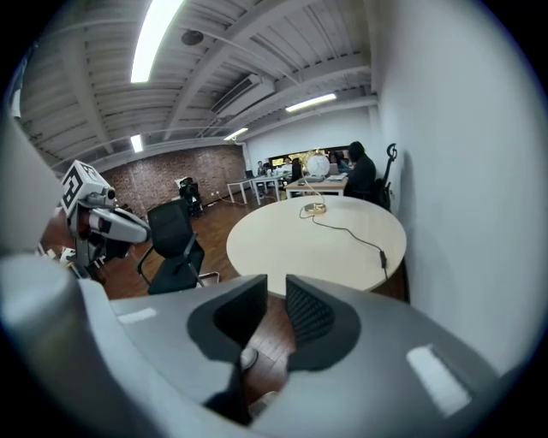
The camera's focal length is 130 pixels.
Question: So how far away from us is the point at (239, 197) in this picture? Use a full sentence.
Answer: The point at (239, 197) appears at a camera distance of 494.6 cm.

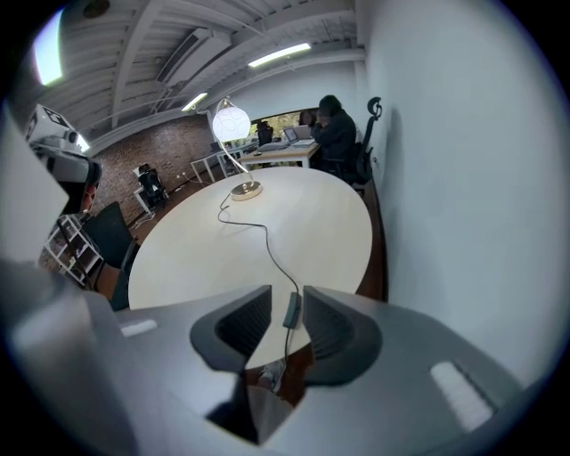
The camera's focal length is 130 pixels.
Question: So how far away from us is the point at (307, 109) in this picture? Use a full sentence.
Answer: The point at (307, 109) appears at a camera distance of 289.5 cm.

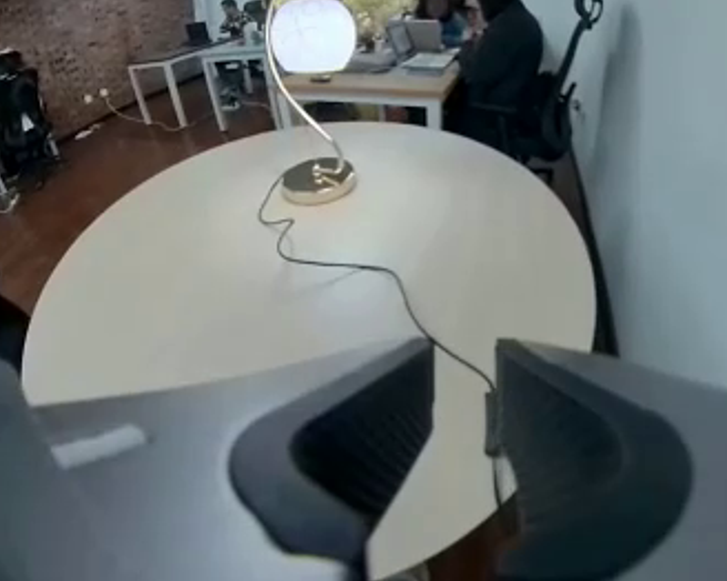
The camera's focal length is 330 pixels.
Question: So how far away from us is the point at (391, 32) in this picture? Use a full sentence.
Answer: The point at (391, 32) appears at a camera distance of 132.2 cm.

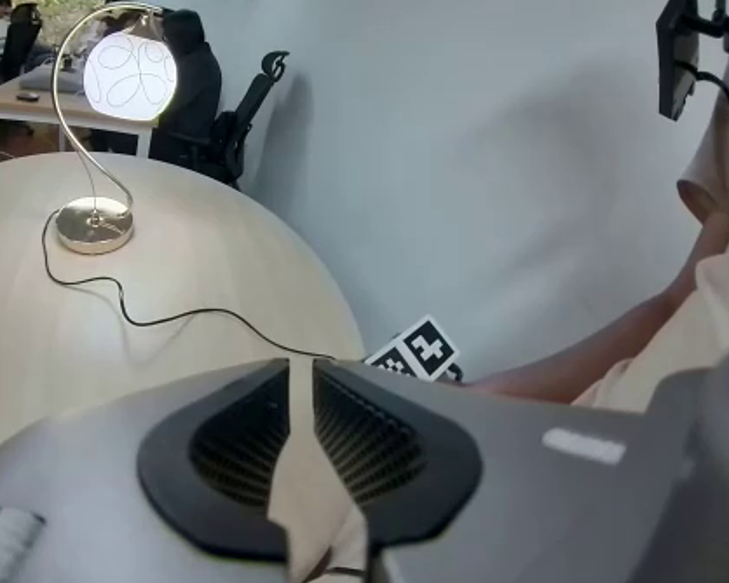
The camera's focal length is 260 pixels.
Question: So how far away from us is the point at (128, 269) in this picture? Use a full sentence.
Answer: The point at (128, 269) appears at a camera distance of 32.8 cm.

